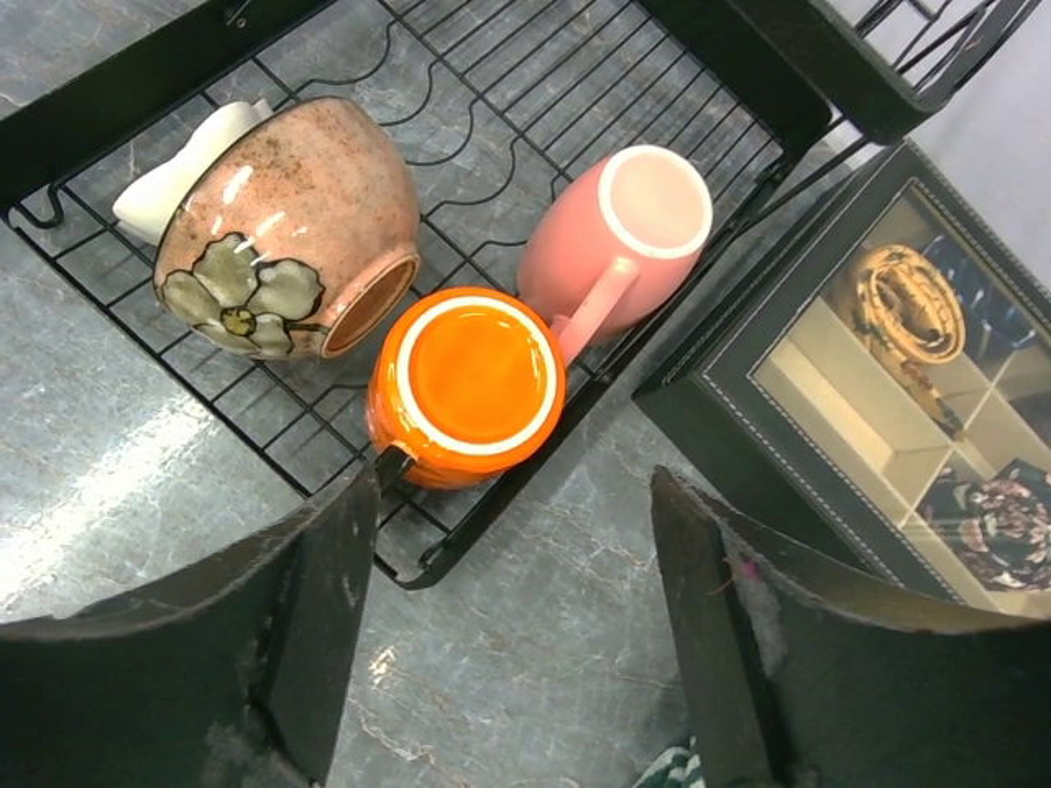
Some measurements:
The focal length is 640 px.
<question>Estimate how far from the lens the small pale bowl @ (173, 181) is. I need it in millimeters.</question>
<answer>288</answer>
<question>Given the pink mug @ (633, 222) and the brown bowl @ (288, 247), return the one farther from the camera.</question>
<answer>pink mug</answer>
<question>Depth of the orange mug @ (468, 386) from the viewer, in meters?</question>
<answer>0.277</answer>
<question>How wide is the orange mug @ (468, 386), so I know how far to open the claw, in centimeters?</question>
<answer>8.1</answer>
